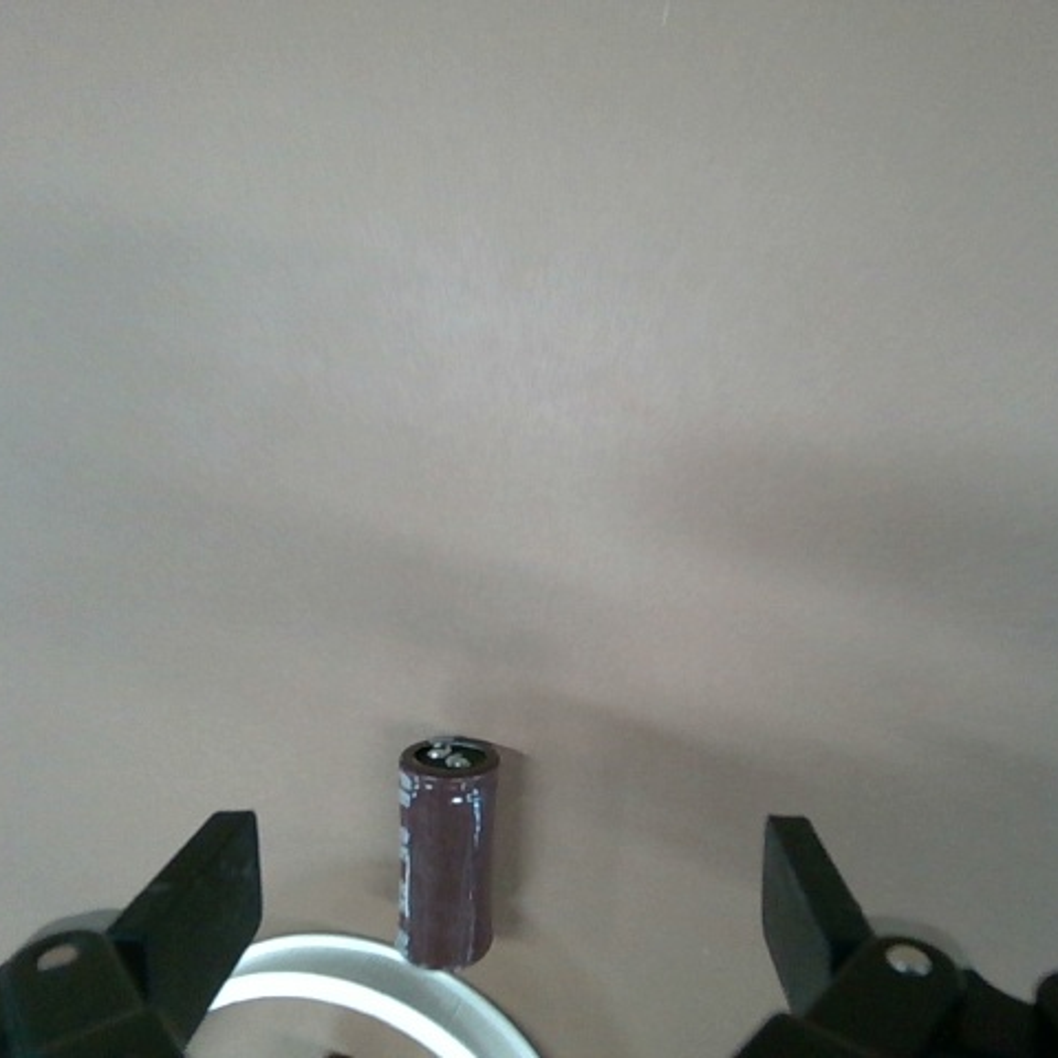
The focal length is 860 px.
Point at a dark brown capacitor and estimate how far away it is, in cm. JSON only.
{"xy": [446, 847], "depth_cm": 24.3}
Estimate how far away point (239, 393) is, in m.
0.271
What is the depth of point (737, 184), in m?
0.231
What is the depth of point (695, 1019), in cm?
26.3
